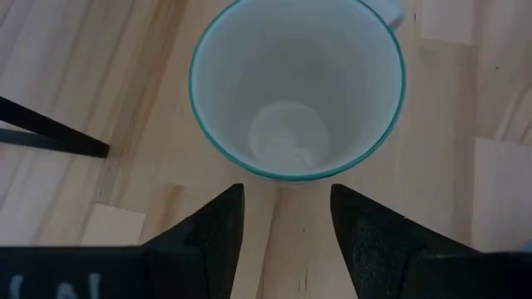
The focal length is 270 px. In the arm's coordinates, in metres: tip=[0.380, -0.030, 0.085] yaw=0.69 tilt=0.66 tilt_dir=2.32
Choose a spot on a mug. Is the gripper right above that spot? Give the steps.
Mug: at (296, 74)
Going straight down, the gripper lands at: (287, 217)
Offset right in the image ≈ 0.006 m
Offset up in the image ≈ 0.081 m
Image right, in the arm's axes = (cos(yaw), sin(yaw)) = (cos(0.69), sin(0.69)) = (0.771, 0.637)
Image up, in the arm's axes = (-sin(yaw), cos(yaw)) = (-0.637, 0.771)
Move = offset right × image right + offset up × image up = 0.006 × (0.771, 0.637) + 0.081 × (-0.637, 0.771) = (-0.047, 0.066) m
Goal = tip + move = (0.380, -0.030) + (-0.047, 0.066) = (0.333, 0.036) m
Length of the move = √((-0.047)² + 0.066²) = 0.081 m
Lined up (within 0.02 m)? 0.081 ≥ 0.02, so no
